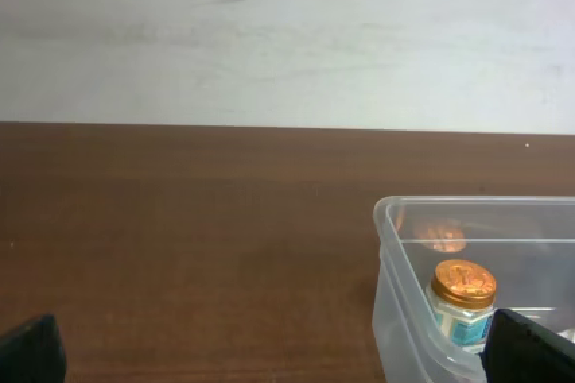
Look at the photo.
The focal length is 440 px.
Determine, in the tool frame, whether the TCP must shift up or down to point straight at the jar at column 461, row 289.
Move down.
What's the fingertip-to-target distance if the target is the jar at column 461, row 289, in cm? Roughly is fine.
About 21cm from the jar at column 461, row 289.
